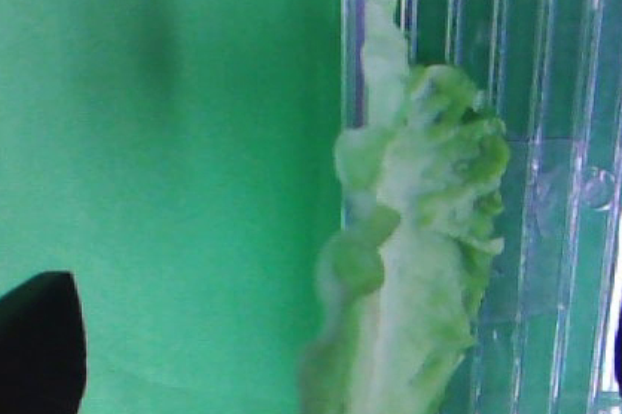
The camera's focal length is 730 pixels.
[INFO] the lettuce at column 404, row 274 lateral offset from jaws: right: 0.015 m
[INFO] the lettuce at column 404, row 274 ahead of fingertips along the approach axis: 0.064 m
